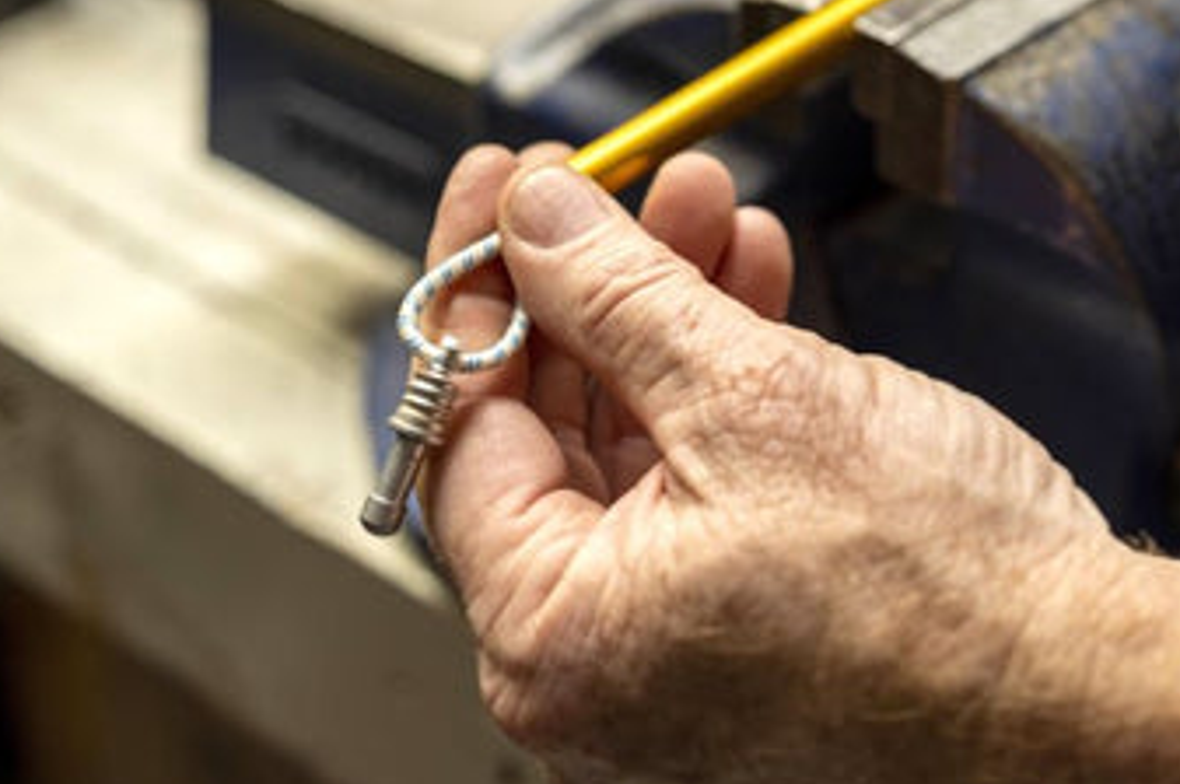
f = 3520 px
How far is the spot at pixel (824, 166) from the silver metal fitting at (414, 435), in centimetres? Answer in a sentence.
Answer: It's about 15.7 cm.
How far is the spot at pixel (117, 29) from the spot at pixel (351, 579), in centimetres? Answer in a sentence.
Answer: It's about 27.7 cm.
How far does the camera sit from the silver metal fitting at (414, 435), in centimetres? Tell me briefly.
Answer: Approximately 73.4 cm.
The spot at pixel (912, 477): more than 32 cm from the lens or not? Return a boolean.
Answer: true
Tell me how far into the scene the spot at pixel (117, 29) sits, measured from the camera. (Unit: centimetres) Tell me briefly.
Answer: Roughly 111.4 cm.
